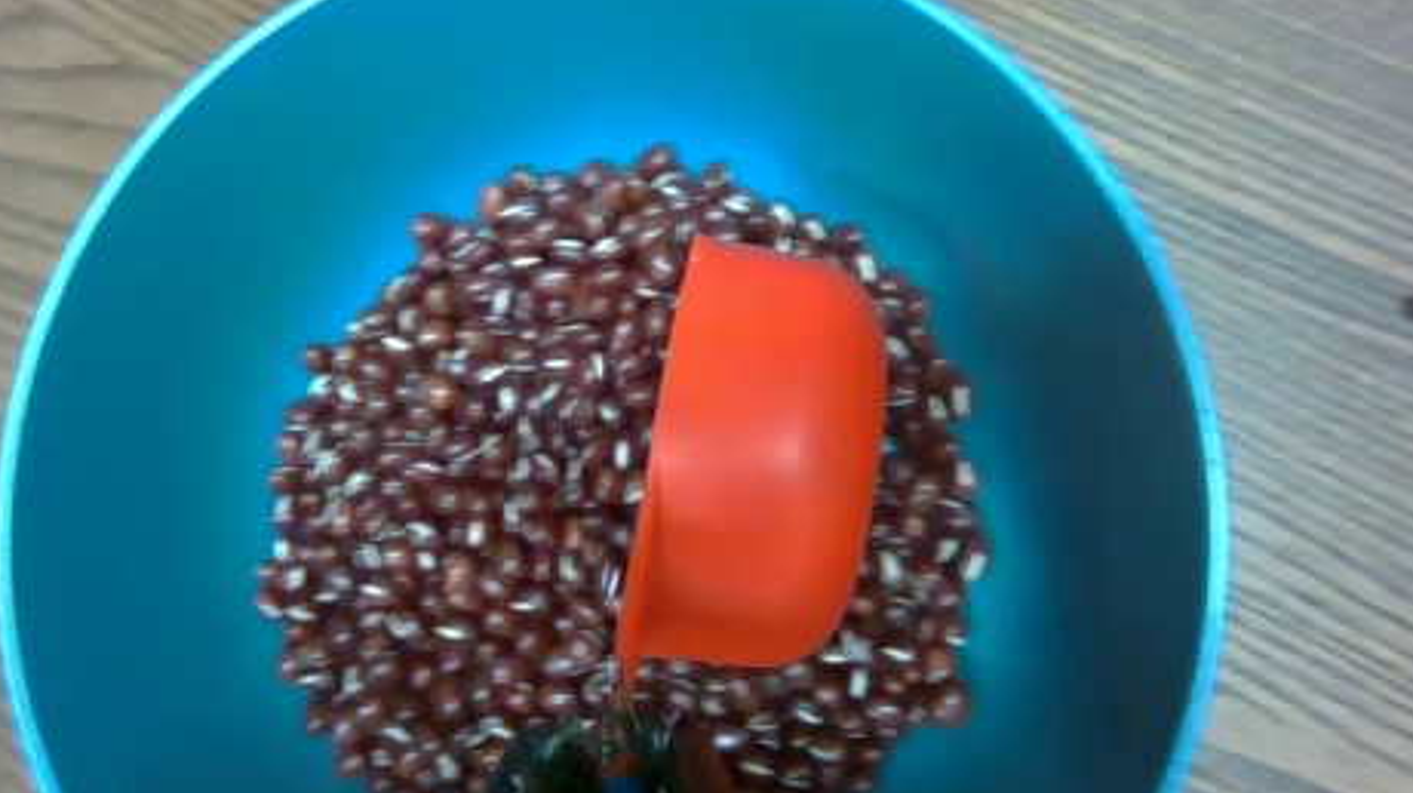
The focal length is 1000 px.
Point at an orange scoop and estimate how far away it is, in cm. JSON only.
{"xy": [769, 391], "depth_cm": 12.5}
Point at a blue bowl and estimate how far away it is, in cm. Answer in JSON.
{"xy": [560, 38], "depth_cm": 16.1}
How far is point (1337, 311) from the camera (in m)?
0.218
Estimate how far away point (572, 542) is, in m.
0.180
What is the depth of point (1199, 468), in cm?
12.1
